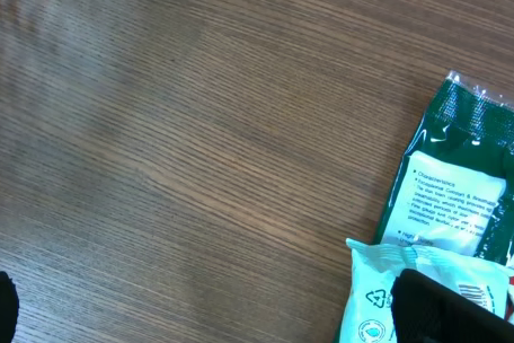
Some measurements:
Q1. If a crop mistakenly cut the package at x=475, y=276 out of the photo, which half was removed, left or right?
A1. right

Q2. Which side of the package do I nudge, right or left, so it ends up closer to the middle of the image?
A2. right

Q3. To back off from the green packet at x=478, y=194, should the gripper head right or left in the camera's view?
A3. left

